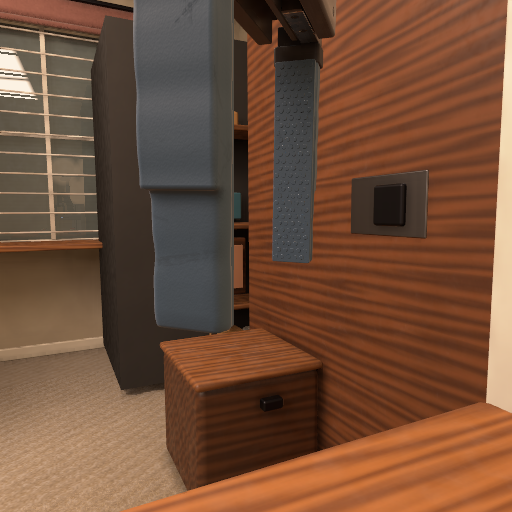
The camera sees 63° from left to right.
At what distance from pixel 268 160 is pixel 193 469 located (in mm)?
1273

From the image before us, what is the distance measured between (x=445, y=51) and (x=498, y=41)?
0.455 ft

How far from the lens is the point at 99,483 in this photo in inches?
63.65

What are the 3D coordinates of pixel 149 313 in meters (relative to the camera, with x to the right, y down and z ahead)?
(-0.607, 0.328, 2.375)

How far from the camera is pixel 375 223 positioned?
1241mm

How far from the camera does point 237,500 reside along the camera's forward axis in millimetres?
441

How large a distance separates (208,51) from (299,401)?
5.071 ft

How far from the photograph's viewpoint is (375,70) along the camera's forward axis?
1235 mm

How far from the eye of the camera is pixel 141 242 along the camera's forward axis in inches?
91.31

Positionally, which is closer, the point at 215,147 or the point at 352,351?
the point at 215,147

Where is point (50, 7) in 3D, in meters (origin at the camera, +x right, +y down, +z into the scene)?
(-1.410, -1.705, 2.860)

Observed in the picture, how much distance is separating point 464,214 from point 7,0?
3.189m

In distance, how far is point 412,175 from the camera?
1122 millimetres

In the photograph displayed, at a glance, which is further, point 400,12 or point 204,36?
point 400,12

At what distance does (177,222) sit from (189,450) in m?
1.537

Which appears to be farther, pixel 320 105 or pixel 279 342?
pixel 279 342

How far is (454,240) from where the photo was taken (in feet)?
3.348

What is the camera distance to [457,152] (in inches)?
39.39

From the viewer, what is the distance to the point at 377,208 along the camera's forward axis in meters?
1.229

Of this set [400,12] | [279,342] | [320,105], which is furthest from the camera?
[279,342]

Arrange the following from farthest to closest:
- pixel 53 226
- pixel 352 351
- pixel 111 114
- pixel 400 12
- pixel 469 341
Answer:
pixel 53 226, pixel 111 114, pixel 352 351, pixel 400 12, pixel 469 341

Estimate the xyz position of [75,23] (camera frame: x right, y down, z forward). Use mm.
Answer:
(-1275, -1642, 2945)

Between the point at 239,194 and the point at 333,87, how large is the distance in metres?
1.173
